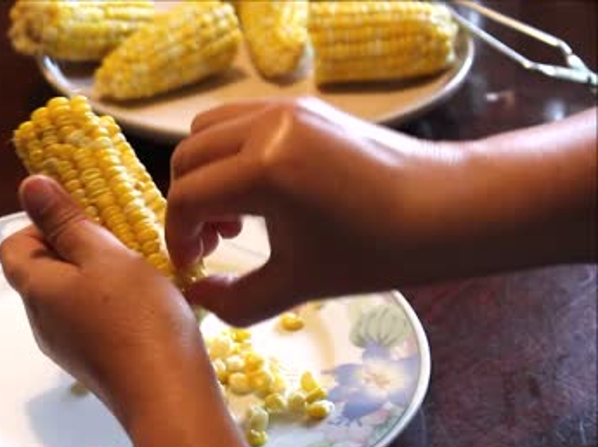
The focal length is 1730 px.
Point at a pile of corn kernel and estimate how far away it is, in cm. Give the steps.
Location: (264, 382)
Opposite edges: (210, 336), (321, 420)
Size in pixels = sqrt((321 - 210)**2 + (420 - 336)**2) = 139 px
Actual size ~ 6.2 cm
Depth = focal length * actual size / size in pixels = 1730 * 6.2 / 139 = 77.2 cm
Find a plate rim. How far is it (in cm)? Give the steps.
Location: (179, 136)
Opposite edges: (58, 90), (467, 77)
Size in pixels = sqrt((467 - 58)**2 + (90 - 77)**2) = 409 px
Actual size ~ 24.0 cm
Depth = focal length * actual size / size in pixels = 1730 * 24.0 / 409 = 101.5 cm
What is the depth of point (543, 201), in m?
0.611
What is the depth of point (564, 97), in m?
1.013
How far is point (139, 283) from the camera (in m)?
0.667
